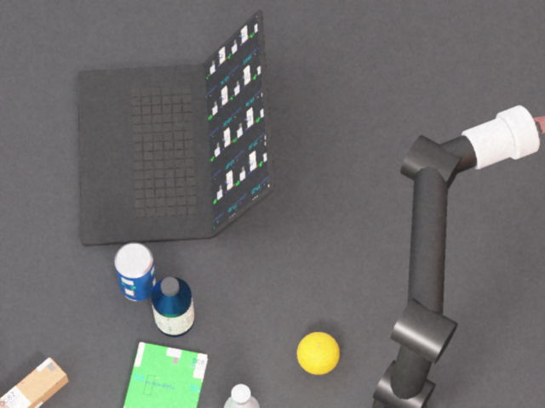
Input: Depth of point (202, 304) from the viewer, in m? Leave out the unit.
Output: 3.11
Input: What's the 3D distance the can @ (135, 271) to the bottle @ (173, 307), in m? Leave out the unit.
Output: 0.10
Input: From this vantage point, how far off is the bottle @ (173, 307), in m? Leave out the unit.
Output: 2.97
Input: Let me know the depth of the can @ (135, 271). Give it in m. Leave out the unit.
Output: 3.00
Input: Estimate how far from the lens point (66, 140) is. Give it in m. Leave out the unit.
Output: 3.24
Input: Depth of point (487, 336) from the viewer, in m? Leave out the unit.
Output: 3.09
